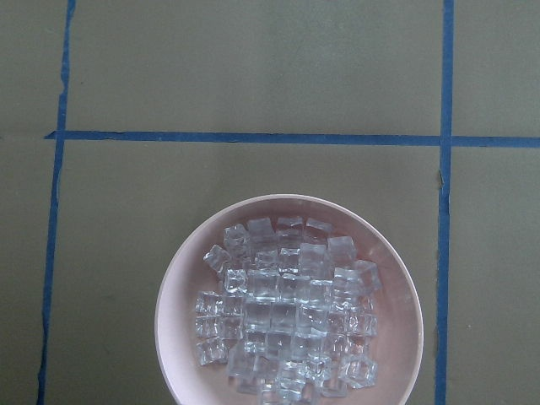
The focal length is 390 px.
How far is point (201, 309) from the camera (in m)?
0.356
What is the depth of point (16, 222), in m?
0.430
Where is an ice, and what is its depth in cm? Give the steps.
Position in the image: (357, 369)
Edge pixels: (340, 371), (376, 371)
Apparent size = 376 - 340 = 36 px
Actual size: about 3.0 cm
Depth = focal length * actual size / apparent size = 390 * 3.0 / 36 = 32.5 cm
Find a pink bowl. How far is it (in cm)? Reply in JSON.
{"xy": [194, 384], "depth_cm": 32.7}
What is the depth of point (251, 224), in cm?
34.8
